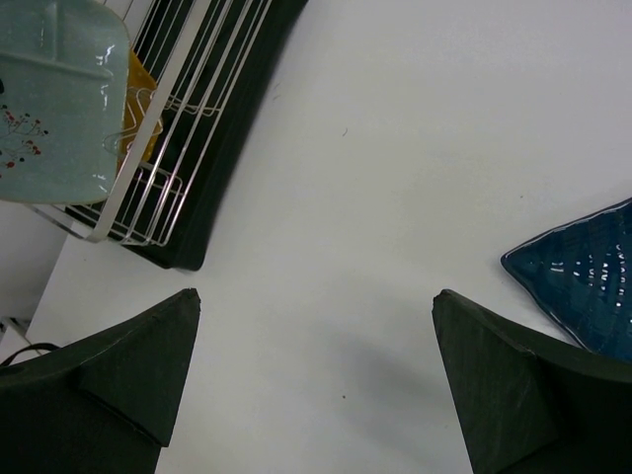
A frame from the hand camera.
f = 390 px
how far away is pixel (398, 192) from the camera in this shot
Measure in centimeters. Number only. 37.1
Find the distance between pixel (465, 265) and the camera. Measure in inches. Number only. 12.7
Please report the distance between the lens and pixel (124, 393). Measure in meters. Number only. 0.091
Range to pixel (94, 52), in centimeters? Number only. 42.0
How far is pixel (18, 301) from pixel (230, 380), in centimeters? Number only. 57.3
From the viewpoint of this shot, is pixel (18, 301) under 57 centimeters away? No.
